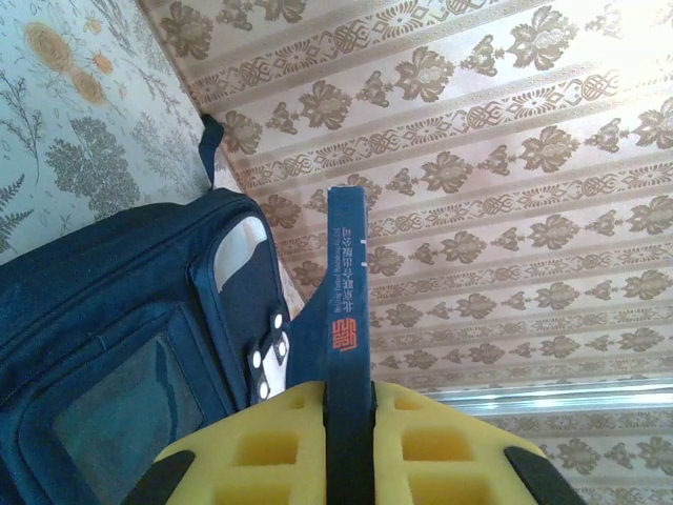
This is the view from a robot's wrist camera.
The thin blue book at pixel (347, 263) is how far from the camera? Use centimetres.
Approximately 9.6 cm.

Tell me how far it is between the spot at pixel (494, 178) and the thin blue book at pixel (347, 263). Use centimetres.
They're about 54.5 cm apart.

Guess how far the spot at pixel (396, 64) is from the lens. Use centimetres.
Roughly 50.6 cm from the viewpoint.

How far does the spot at pixel (396, 64) sit from the spot at pixel (291, 105)? Use centimetres.
Around 15.0 cm, point to point.

Relative to the camera, is the spot at pixel (633, 16) farther off than the spot at pixel (139, 476)?
yes

i need the depth for the spot at pixel (305, 443)
Use centimetres.
About 6.6 cm from the camera.

